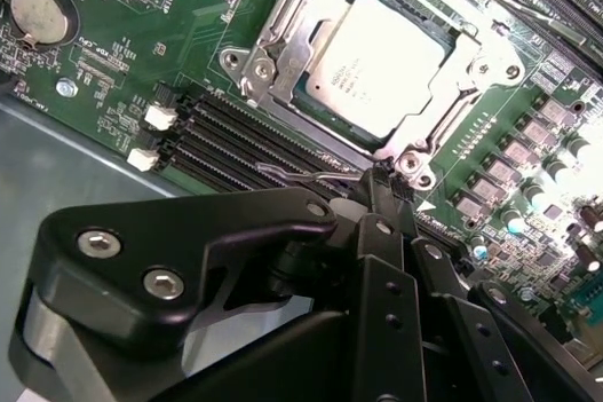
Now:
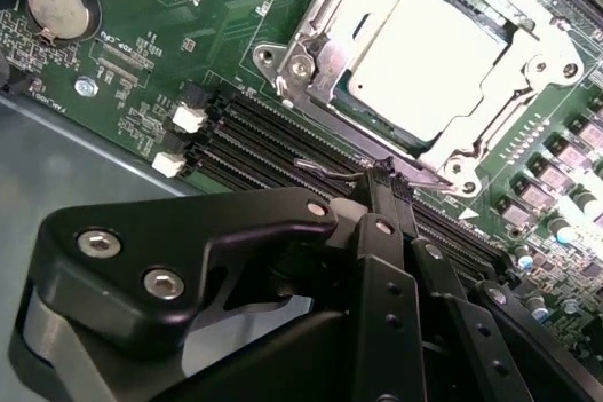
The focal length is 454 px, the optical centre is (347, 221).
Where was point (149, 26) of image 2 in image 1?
[123, 32]
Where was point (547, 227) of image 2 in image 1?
[500, 218]
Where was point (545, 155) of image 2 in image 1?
[494, 150]
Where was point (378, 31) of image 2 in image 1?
[331, 36]
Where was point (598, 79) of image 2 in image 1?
[540, 80]
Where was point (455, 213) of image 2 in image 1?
[414, 205]
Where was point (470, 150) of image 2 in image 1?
[424, 146]
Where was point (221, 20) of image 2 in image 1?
[189, 26]
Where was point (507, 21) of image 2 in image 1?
[451, 27]
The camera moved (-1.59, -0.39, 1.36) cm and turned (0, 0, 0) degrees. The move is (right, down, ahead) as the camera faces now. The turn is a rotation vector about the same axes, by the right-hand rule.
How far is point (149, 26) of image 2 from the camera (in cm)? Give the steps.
Same point in image 1: (123, 32)
Lens distortion: small
Corrected for the turn = (123, 32) rotated by (0, 0, 0) degrees = (123, 32)
Parallax in x = 123 - 149 = -26 px
Pixels from centre = 123 - 347 = -224 px
Depth = (focal length · move right - pixels from centre · move ahead) / parallax = (454 · (-1.59) - (-224) · 1.36) / (-26) = (-721.86 - (-304.64)) / (-26) = -417.22 / (-26) = 16.0 cm
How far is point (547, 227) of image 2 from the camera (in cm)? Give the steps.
Same point in image 1: (500, 218)
Lens distortion: small
Corrected for the turn = (500, 218) rotated by (0, 0, 0) degrees = (500, 218)
Parallax in x = 500 - 547 = -47 px
Pixels from centre = 500 - 347 = 153 px
Depth = (focal length · move right - pixels from centre · move ahead) / parallax = (454 · (-1.59) - 153 · 1.36) / (-47) = (-721.86 - 208.08) / (-47) = -929.94 / (-47) = 19.8 cm
